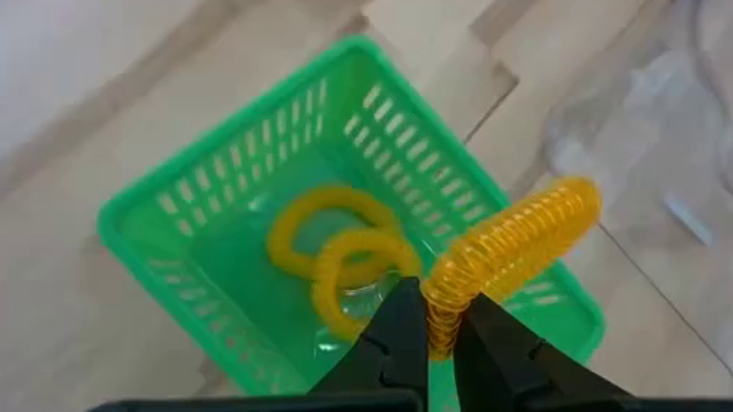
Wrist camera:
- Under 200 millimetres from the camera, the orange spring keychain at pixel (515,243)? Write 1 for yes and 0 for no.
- 1
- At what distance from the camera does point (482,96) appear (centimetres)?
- ~25.4 centimetres
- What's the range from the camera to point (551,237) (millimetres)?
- ~100 millimetres
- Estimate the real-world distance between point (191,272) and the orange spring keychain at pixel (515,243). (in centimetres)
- ~14.0 centimetres
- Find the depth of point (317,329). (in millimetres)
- ~202 millimetres
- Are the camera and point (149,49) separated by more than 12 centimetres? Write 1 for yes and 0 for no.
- 1
